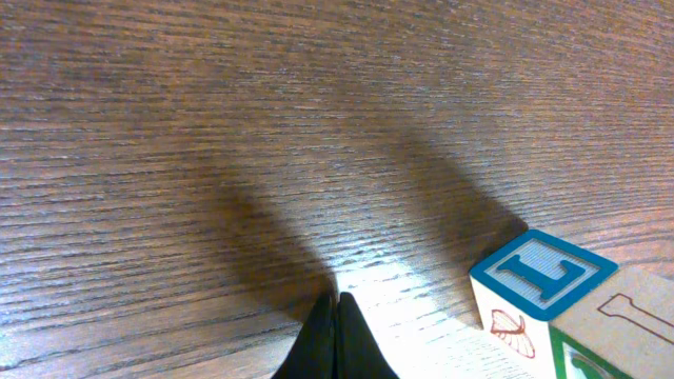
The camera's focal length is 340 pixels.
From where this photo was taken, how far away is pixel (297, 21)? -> 8 cm.
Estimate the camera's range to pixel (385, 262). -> 10 cm.
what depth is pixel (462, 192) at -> 11 cm.
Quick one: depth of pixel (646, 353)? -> 7 cm.
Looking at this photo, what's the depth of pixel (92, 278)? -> 7 cm.
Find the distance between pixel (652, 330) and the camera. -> 8 cm.
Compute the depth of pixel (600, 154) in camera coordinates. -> 13 cm.
